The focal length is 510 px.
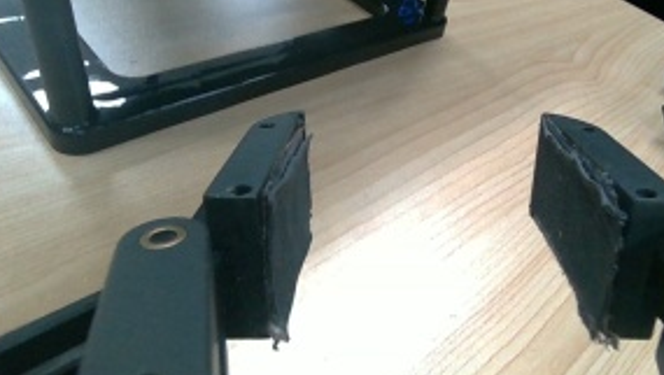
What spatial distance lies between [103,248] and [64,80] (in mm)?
71

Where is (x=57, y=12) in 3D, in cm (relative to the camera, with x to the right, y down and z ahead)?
(-10.1, -6.5, 19.6)

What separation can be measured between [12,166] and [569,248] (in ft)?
0.74

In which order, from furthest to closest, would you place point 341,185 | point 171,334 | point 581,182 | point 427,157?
point 427,157
point 341,185
point 581,182
point 171,334

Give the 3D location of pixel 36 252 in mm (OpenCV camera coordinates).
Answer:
(-109, 24, 202)

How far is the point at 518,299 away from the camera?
0.21 m

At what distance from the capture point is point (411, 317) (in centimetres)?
20.1

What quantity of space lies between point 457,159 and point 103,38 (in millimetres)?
213

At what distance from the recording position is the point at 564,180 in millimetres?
95

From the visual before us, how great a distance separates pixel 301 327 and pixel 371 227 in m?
0.06

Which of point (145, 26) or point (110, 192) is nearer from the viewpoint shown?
point (110, 192)

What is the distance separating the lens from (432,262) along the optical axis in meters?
0.22

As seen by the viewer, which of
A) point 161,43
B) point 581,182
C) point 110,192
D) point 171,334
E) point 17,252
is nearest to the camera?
point 171,334

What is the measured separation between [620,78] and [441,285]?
0.891 ft

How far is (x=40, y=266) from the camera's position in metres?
0.20

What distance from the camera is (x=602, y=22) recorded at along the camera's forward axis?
0.44m

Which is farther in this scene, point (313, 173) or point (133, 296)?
point (313, 173)

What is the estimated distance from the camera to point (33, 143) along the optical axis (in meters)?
0.24

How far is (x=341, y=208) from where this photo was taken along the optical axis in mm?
237

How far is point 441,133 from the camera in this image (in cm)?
28.7

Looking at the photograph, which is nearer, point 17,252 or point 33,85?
point 17,252

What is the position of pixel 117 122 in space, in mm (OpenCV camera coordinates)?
(-96, -30, 240)

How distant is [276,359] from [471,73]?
23.9 cm
